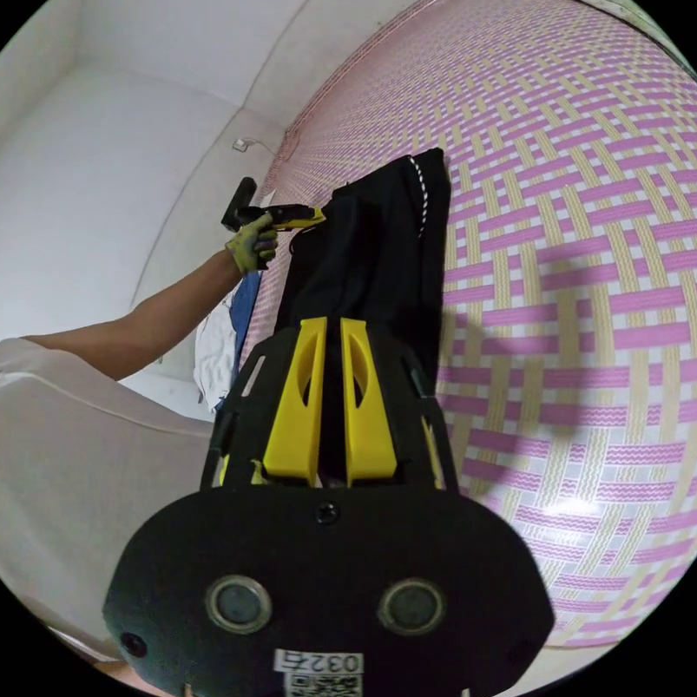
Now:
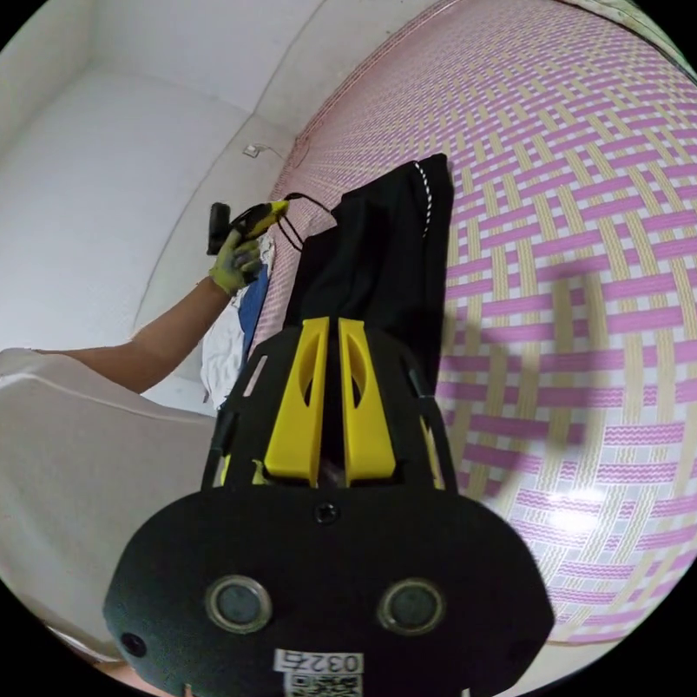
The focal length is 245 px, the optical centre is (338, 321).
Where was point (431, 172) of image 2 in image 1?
[427, 167]
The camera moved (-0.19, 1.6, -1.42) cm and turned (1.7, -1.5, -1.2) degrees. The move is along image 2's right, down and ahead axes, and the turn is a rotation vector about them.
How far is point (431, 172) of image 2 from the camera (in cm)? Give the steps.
Same point in image 1: (427, 167)
Lens distortion: too large to triangulate
Depth ≈ 27.3 cm
